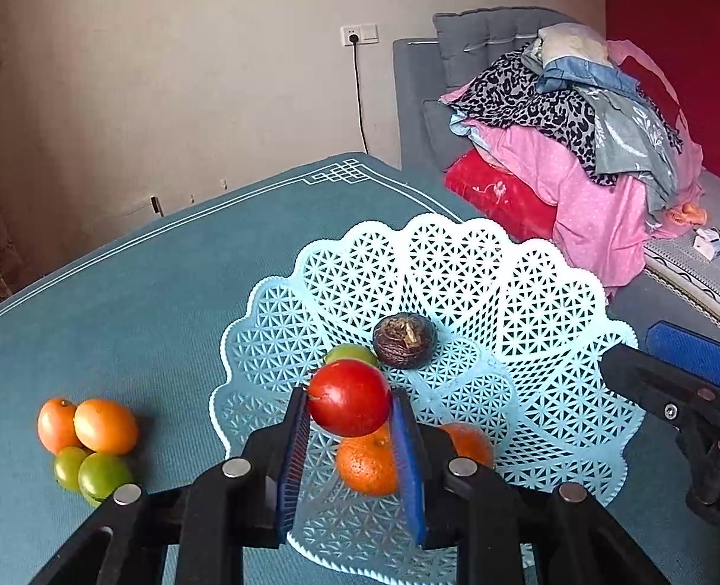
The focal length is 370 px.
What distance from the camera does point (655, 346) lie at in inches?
5.15

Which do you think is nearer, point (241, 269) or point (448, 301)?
point (448, 301)

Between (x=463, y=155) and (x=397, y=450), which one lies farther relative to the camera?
(x=463, y=155)

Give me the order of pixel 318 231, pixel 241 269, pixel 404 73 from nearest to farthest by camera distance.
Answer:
pixel 241 269 → pixel 318 231 → pixel 404 73

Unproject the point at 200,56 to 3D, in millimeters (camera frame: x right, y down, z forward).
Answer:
(-547, -839, 999)

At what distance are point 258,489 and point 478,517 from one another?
1.91 inches

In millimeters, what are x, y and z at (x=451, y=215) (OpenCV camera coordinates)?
(91, -77, 352)

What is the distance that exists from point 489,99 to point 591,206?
0.625 m

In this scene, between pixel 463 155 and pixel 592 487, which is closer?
pixel 592 487

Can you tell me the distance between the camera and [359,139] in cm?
153.8

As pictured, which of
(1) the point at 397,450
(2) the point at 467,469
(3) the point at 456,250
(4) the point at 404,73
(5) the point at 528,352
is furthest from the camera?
(4) the point at 404,73

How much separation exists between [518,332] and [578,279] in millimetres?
52

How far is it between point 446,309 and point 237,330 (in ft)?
0.446

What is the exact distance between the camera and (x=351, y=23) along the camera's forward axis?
47.64 inches

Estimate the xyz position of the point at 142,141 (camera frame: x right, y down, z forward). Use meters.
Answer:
(-0.759, -0.545, 1.045)

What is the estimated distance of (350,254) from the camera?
0.242m

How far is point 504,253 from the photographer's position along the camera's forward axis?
0.227 meters

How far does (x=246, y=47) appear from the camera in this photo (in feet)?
3.503

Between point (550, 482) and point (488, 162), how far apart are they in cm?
139.8

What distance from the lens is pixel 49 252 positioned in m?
0.999

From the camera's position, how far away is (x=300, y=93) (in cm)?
128.1

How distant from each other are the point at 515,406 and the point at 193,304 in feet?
0.848

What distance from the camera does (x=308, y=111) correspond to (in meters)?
1.342
